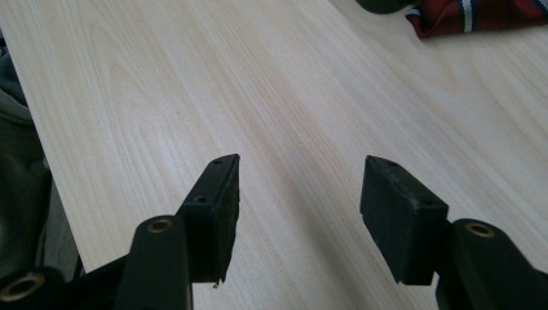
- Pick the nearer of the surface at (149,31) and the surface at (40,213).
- The surface at (149,31).
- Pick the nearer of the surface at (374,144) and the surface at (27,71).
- The surface at (374,144).
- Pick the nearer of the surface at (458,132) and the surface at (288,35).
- The surface at (458,132).
